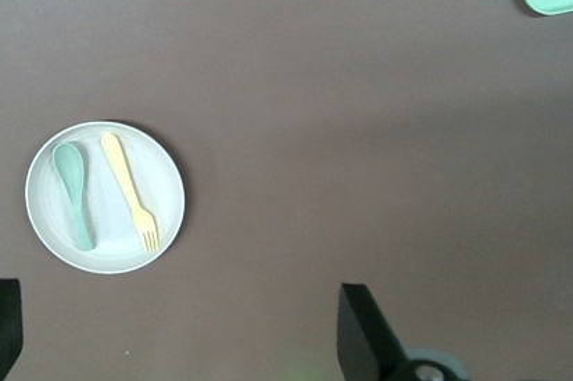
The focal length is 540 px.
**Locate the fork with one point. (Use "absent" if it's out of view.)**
(128, 190)

